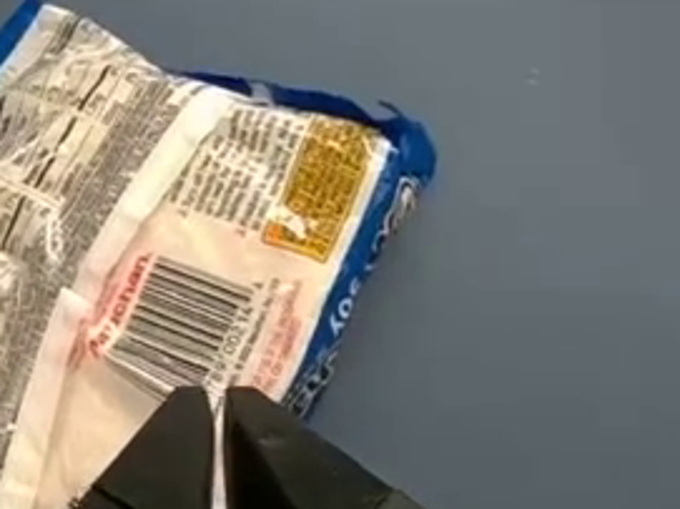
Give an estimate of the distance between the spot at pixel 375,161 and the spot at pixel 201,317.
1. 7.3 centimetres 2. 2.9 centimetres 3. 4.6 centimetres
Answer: 3.
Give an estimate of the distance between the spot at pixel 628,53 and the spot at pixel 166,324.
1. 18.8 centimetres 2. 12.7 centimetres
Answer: 2.
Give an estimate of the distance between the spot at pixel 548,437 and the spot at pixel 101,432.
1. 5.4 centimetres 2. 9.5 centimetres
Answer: 2.
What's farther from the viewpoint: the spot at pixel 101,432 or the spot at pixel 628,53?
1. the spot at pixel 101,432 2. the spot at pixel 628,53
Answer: 2.
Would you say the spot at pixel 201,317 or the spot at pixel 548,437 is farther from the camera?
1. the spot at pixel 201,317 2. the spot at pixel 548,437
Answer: 2.
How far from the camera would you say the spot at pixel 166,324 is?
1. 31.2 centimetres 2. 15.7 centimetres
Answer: 2.
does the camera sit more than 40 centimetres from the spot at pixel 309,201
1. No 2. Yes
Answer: 1.
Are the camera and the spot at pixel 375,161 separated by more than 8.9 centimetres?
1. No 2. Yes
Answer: 2.
